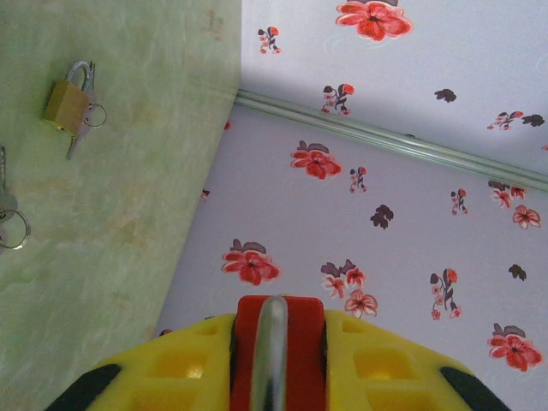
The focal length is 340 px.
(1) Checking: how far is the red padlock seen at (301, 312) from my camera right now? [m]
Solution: 0.081
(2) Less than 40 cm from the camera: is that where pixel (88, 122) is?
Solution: yes
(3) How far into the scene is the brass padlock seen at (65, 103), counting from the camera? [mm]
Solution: 186
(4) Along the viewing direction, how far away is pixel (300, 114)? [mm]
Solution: 779
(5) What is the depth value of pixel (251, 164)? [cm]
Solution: 75.4
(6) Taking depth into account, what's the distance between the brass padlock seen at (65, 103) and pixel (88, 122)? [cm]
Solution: 4.0
